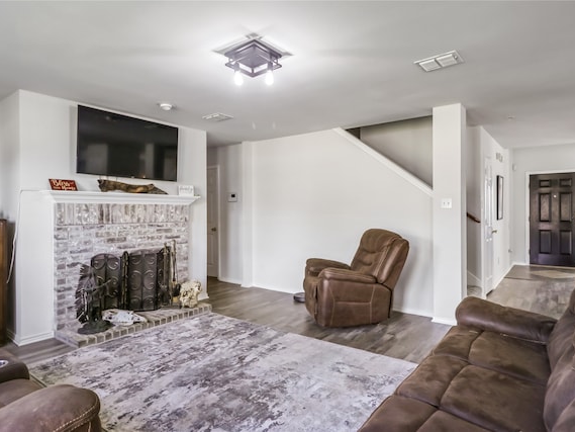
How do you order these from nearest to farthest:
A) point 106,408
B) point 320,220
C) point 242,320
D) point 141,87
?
1. point 106,408
2. point 141,87
3. point 242,320
4. point 320,220

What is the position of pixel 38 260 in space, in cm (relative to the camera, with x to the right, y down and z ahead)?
(-233, 42, 335)

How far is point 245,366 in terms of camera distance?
269 centimetres

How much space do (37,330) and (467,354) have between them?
361cm

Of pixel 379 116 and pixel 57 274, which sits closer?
pixel 57 274

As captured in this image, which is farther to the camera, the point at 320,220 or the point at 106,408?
the point at 320,220

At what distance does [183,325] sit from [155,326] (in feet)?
0.92

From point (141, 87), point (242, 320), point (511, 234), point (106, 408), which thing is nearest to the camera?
point (106, 408)

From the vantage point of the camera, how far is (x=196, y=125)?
4.57 metres

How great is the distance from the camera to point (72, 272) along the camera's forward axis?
3509 millimetres

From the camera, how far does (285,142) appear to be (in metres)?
5.30

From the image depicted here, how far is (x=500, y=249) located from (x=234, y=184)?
4.60m

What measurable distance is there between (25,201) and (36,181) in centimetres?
21

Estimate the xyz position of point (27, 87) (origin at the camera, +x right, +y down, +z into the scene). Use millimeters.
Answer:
(-2295, -1134, 3151)

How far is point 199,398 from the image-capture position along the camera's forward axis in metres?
2.24

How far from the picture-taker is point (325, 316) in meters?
3.52

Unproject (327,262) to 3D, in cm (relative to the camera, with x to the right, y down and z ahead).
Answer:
(49, 57, 433)

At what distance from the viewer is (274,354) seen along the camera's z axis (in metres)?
2.91

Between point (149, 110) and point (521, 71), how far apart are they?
3538mm

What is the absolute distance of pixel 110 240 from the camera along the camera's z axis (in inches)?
151

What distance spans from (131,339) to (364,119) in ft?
11.3

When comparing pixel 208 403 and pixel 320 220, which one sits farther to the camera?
pixel 320 220

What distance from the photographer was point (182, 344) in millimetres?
3171
